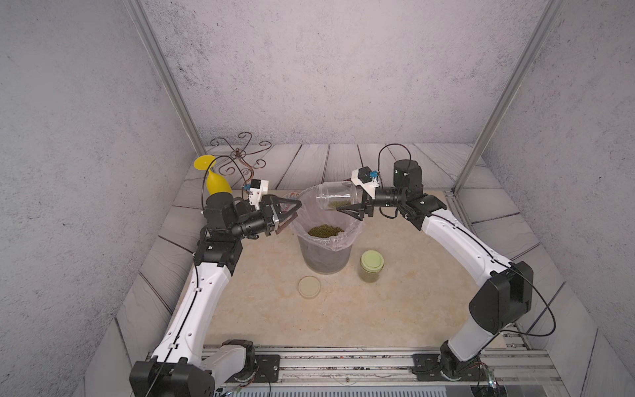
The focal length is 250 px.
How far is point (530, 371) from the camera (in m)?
0.740
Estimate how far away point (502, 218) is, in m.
0.964
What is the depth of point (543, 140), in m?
0.771
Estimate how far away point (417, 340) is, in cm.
80.0
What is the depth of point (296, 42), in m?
0.799
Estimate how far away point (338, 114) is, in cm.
98.2
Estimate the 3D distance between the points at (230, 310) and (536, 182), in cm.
110.0
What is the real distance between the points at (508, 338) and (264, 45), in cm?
123.7
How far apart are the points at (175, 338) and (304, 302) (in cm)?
51.8
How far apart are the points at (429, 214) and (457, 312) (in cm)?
49.3
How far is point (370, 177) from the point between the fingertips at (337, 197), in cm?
13.6
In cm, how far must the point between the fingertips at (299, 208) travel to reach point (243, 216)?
14.3
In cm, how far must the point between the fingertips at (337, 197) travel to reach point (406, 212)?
20.4
